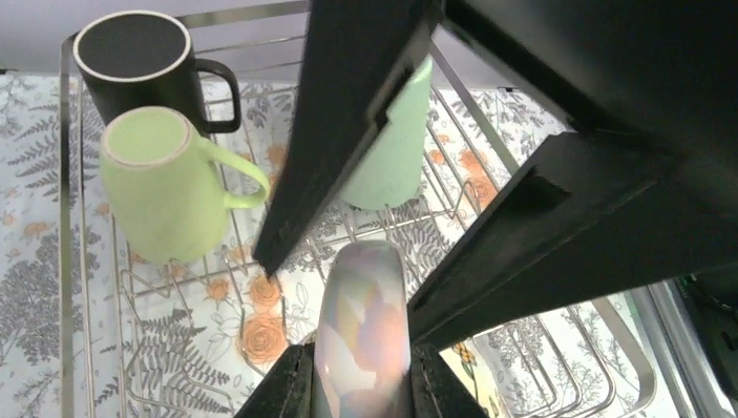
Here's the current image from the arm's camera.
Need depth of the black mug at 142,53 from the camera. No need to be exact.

32cm.

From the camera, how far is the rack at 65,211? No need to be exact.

28cm.

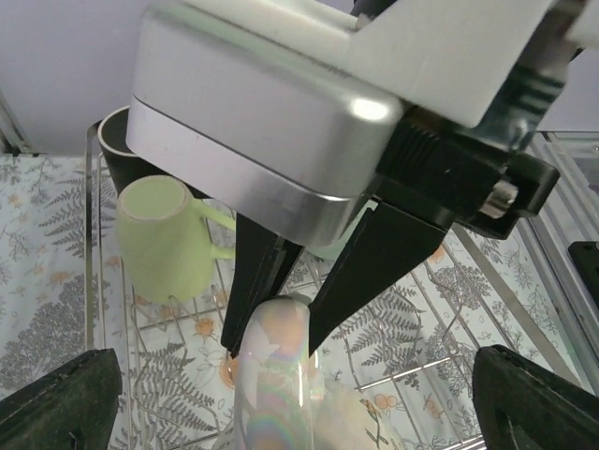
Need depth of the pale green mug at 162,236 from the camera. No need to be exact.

34cm.

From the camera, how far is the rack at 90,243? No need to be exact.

43cm.

